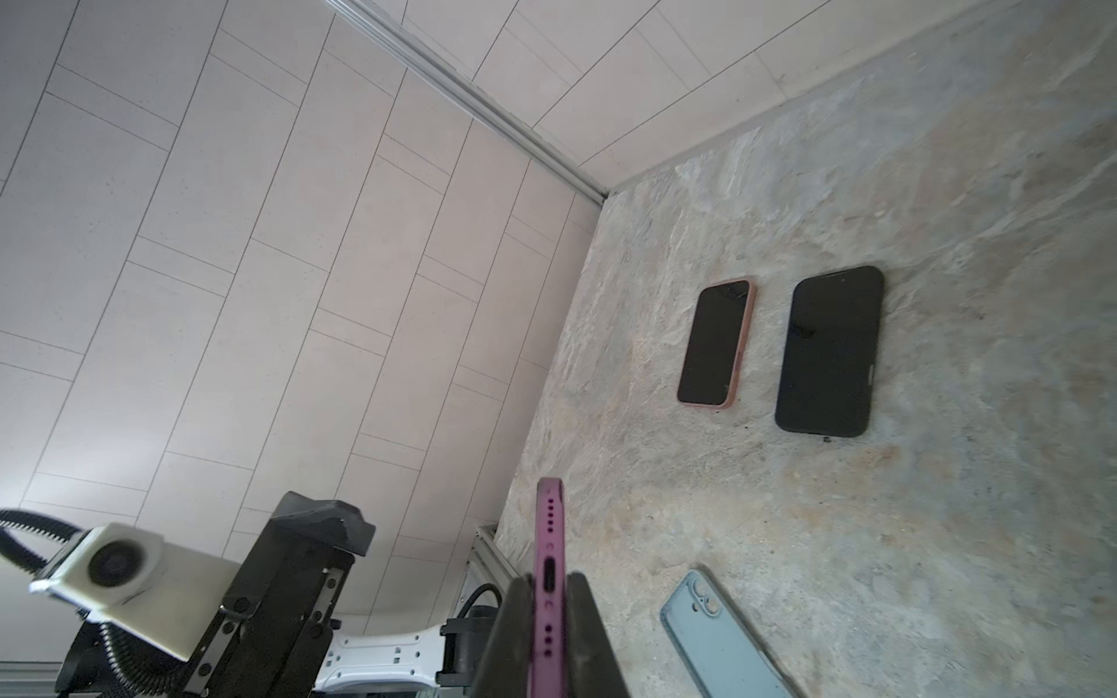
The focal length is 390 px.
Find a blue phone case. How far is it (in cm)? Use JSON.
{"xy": [730, 670], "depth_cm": 35.7}
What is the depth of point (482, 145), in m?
0.762
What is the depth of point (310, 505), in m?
0.234
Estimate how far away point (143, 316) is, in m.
0.570
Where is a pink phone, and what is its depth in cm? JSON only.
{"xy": [723, 311], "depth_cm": 47.4}
